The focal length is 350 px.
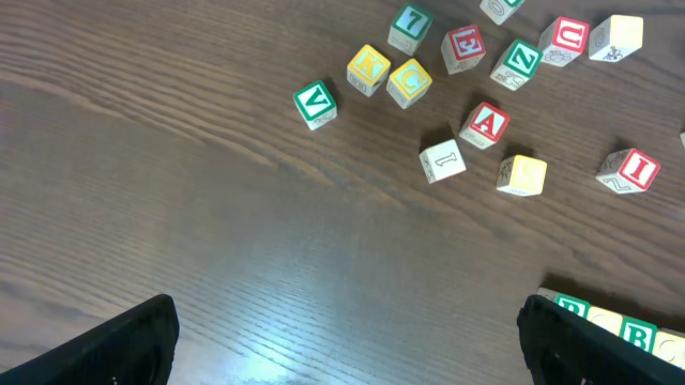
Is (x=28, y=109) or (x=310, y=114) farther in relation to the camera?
(x=28, y=109)

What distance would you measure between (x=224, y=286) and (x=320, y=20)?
282 mm

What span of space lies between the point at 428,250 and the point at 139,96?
0.327m

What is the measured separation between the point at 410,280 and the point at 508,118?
0.176 meters

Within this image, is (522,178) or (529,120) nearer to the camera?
(522,178)

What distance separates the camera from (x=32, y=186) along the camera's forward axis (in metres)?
0.342

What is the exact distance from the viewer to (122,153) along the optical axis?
34.4cm

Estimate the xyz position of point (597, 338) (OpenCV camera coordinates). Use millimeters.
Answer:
(51, 29, 69)

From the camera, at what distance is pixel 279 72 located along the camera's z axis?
35.1 centimetres

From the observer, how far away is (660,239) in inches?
13.18

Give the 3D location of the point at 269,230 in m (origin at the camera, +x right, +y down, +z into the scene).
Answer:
(-0.073, 0.036, 0.337)

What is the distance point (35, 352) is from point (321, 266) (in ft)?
0.931

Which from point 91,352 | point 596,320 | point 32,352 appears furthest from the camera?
point 32,352

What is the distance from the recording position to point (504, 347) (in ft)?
1.073

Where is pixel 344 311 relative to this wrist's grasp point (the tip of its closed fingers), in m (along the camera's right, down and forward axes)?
(0.000, 0.079, 0.235)

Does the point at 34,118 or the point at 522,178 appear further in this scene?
the point at 34,118

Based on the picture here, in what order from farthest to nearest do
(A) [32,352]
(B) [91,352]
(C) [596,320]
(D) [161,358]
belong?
(A) [32,352] > (C) [596,320] > (D) [161,358] > (B) [91,352]

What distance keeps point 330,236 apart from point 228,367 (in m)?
0.156

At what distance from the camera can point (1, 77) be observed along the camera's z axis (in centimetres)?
35.1

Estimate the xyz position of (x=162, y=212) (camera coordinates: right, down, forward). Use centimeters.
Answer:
(-17.9, 1.9, 33.9)

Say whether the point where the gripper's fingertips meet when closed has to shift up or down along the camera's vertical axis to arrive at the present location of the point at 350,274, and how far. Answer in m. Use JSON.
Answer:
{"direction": "down", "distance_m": 0.044}

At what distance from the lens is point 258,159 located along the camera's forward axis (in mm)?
343

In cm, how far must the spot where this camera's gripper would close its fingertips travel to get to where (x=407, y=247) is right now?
24.8

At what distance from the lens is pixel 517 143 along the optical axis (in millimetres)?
343

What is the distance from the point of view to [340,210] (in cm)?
33.9

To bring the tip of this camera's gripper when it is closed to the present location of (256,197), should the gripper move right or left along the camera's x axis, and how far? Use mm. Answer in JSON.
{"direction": "left", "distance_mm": 86}
